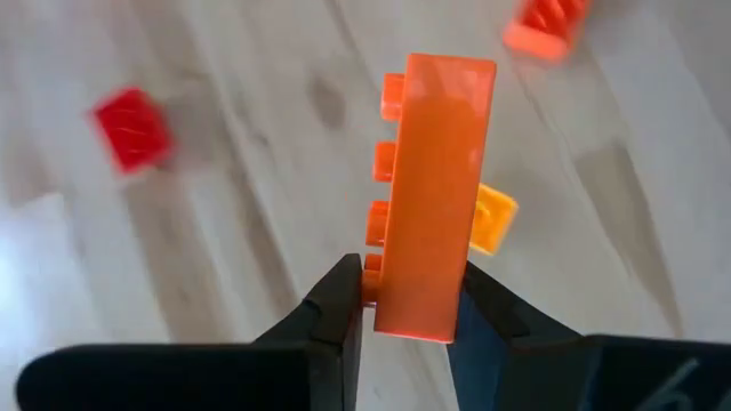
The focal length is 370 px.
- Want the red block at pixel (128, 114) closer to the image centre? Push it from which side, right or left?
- left
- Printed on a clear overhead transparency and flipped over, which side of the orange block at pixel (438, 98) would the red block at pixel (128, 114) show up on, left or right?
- right
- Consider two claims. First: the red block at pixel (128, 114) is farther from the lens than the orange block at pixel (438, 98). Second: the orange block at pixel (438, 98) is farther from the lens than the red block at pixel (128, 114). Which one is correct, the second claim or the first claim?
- the first claim
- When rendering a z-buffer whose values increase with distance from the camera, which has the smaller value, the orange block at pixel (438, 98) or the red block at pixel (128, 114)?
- the orange block
